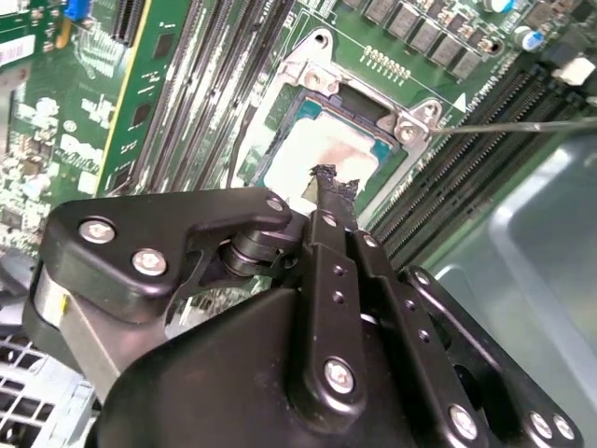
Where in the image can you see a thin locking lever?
(522, 124)

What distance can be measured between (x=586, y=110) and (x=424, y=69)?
2.83 inches

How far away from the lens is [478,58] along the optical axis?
5.61 inches

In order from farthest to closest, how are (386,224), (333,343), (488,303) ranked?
(386,224)
(488,303)
(333,343)

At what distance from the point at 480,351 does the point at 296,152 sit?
10.7cm

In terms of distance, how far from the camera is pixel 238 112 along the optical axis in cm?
16.2

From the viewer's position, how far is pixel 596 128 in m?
0.159

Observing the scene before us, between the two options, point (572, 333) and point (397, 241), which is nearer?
point (572, 333)

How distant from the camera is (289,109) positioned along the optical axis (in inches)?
6.33

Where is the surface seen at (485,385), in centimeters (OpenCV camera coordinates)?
(4.8, 4.2, 9.3)

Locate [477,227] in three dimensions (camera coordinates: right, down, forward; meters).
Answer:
(0.096, 0.003, 0.196)

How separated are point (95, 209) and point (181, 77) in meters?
0.097

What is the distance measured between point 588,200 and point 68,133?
9.12 inches

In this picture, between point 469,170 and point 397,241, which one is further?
point 397,241

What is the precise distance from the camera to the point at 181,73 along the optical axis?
0.497ft

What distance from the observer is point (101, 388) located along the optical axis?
0.064m

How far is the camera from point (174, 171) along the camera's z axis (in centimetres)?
17.9

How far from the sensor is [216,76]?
0.153 metres
